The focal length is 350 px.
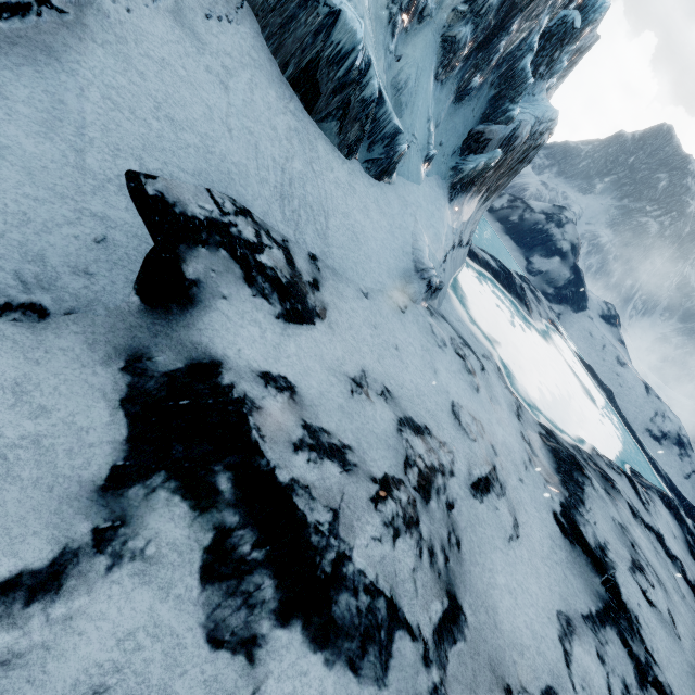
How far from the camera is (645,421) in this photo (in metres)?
30.4

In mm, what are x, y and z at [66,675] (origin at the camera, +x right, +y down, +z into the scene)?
(-1497, 1751, 1853)

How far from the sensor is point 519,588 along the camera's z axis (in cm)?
535

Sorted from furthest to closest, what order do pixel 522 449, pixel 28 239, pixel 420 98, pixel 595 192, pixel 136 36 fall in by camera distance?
pixel 595 192
pixel 420 98
pixel 522 449
pixel 136 36
pixel 28 239

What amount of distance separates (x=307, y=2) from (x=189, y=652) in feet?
25.7

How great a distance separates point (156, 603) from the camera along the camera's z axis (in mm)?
2221

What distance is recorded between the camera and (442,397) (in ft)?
22.1

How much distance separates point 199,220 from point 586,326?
39.4 metres

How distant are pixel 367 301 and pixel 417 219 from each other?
13.8 ft

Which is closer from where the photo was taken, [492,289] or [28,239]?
[28,239]

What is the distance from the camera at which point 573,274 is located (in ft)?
115

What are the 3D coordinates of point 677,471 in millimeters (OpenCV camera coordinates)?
(27401, 10337, 28891)

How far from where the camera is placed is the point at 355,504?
135 inches

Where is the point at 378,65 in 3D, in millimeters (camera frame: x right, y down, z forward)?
(639, -5816, 7172)

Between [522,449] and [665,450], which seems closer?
[522,449]

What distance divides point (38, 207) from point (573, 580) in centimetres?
953

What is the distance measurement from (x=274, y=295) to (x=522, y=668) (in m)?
5.67

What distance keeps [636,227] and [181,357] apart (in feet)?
292

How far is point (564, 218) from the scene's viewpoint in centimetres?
3712

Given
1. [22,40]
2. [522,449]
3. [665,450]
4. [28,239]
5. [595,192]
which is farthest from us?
[595,192]

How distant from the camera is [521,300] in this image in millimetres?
22297

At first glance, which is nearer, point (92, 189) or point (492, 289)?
point (92, 189)

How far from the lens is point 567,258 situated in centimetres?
3578
